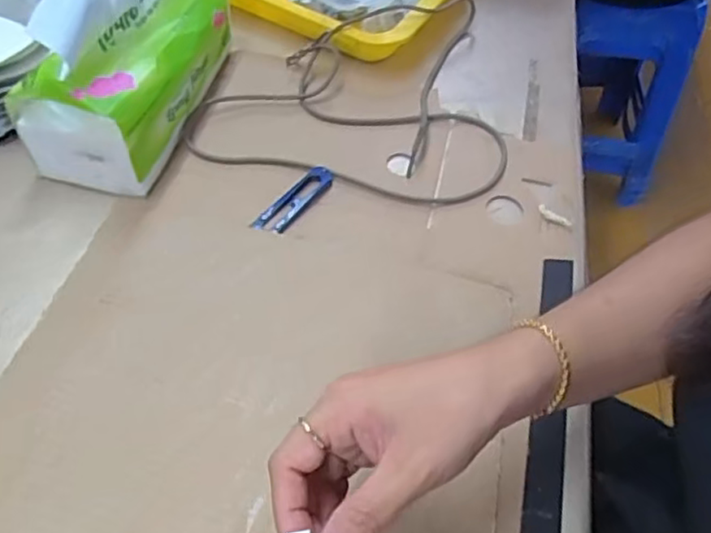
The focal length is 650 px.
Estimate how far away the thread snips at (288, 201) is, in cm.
51.5
